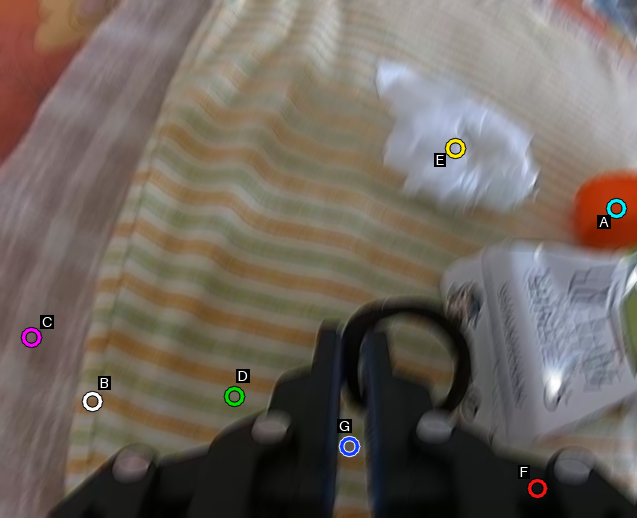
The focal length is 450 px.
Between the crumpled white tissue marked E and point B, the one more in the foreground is point B.
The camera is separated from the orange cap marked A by 0.172 meters.
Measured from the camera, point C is 0.120 meters away.
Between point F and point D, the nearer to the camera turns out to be point F.
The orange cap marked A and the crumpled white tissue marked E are 0.091 meters apart.
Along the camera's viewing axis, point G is 0.136 meters out.
